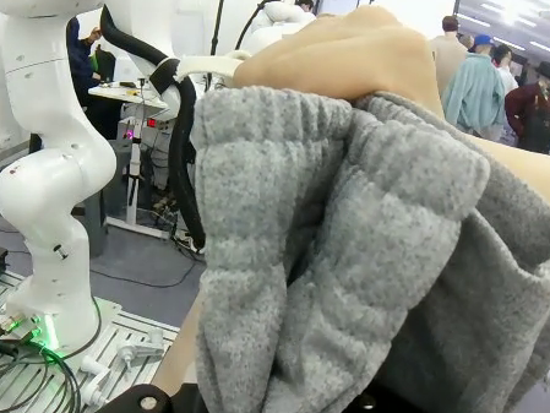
d(the surface at (77, 180), the surface at (16, 348)) (m): 0.31
the surface at (219, 9) camera distance (m): 2.32
depth reading for the surface at (77, 180) (m): 0.69
closest to lens, the surface at (34, 331) or the surface at (58, 25): surface at (58, 25)
which farther the surface at (158, 277) vs the surface at (71, 135): surface at (158, 277)
3D dist the surface at (158, 277) to the surface at (219, 9) (m): 1.51
